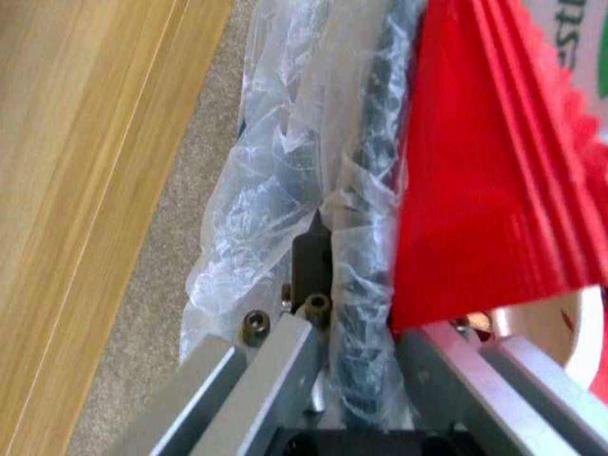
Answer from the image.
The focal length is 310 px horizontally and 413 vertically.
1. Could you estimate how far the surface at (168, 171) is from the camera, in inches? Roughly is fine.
Close to 16 inches.
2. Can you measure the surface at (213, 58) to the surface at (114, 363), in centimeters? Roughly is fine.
I get 33 centimeters.
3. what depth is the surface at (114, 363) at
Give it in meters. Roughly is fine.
Around 0.40 meters.
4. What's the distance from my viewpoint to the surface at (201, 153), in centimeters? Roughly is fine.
The camera is 40 centimeters from the surface at (201, 153).
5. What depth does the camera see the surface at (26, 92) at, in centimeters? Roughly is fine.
I'd estimate 32 centimeters.
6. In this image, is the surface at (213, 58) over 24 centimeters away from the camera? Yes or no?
yes
